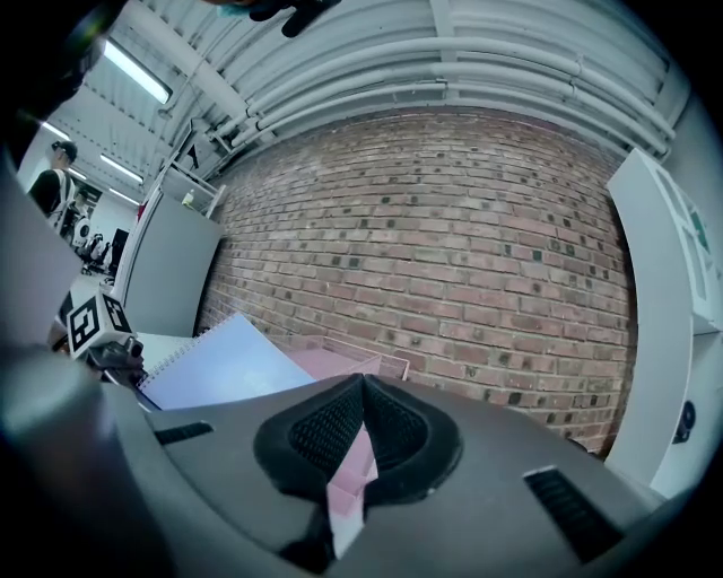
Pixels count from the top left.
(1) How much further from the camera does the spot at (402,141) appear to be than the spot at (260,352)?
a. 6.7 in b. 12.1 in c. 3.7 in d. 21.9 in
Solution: d. 21.9 in
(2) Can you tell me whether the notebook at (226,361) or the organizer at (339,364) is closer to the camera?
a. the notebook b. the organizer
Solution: a. the notebook
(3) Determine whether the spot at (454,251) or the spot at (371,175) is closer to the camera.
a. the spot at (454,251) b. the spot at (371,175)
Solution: a. the spot at (454,251)
